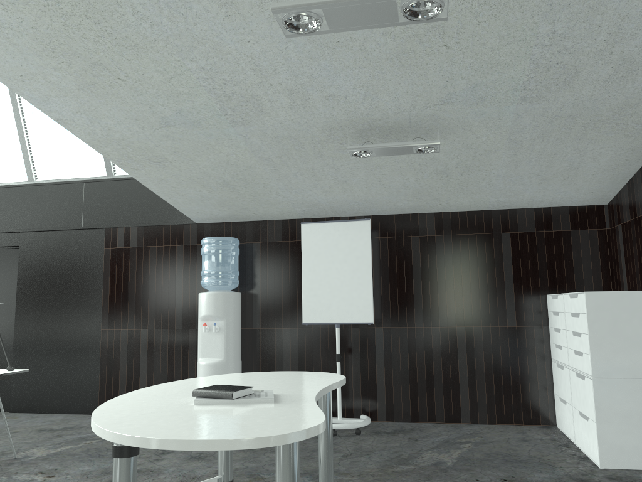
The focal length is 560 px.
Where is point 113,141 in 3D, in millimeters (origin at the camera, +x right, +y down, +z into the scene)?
(-1490, -713, 3987)

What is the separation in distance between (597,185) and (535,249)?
2.68 feet

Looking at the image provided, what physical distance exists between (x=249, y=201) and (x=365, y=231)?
3.66ft

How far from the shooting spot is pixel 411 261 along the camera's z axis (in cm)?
539

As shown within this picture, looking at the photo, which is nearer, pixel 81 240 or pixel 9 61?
pixel 9 61

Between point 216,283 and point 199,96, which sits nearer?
point 199,96

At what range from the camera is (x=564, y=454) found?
409cm

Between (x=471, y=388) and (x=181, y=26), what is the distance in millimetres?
4012

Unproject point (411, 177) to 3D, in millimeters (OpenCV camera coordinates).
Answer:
(742, -521, 4556)

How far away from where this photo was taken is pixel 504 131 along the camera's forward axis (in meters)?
3.75

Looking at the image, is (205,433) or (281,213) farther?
(281,213)

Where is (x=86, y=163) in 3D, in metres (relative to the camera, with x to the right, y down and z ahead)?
(-2.63, -0.87, 6.23)

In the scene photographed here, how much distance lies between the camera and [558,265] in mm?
5131

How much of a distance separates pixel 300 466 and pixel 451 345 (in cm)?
201

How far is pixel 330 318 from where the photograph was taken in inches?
200

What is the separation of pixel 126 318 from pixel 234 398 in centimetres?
418

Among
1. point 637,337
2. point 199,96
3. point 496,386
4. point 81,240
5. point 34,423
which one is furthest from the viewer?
point 81,240

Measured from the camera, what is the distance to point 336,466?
12.7 ft

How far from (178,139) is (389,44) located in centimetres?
176

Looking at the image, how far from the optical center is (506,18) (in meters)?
2.66

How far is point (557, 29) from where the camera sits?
2729mm

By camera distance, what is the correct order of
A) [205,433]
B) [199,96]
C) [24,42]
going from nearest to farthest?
[205,433], [24,42], [199,96]

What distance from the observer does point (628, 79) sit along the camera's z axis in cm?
313
